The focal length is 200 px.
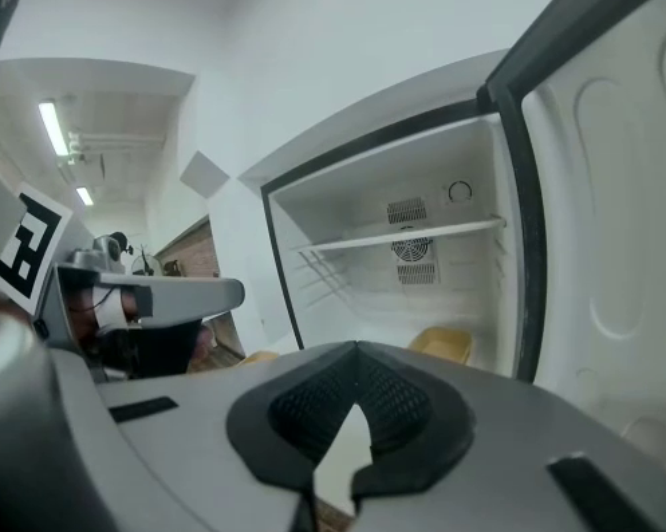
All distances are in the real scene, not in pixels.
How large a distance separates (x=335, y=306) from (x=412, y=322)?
199 mm

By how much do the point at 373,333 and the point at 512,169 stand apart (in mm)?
518

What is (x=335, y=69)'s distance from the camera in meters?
0.46

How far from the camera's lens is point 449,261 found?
0.39 m

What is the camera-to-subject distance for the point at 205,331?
16.5 centimetres

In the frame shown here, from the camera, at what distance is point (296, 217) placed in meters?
0.41

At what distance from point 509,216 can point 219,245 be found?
1.34m

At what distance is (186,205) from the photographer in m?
1.61

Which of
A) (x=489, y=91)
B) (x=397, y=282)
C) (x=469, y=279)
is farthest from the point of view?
(x=397, y=282)

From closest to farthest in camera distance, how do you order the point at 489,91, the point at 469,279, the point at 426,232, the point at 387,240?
the point at 489,91, the point at 426,232, the point at 387,240, the point at 469,279

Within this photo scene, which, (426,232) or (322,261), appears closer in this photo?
(426,232)

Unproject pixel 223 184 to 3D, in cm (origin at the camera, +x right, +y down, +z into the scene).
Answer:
(-59.9, -42.2, 98.5)

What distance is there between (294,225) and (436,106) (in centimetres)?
54.4

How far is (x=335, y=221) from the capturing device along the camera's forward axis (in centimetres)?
50.2

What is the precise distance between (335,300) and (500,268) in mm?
362

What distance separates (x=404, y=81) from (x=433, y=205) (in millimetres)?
338

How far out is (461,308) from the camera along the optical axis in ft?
1.31

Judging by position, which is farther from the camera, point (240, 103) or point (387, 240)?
point (240, 103)

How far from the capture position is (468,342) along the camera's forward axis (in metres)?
0.36

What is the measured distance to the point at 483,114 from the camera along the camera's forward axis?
0.14 metres

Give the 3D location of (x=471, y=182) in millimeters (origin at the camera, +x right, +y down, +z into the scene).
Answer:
(264, -158, 314)

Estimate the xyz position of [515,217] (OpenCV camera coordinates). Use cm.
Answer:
(17.7, -4.4, 14.7)

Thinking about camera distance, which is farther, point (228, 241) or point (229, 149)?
point (228, 241)
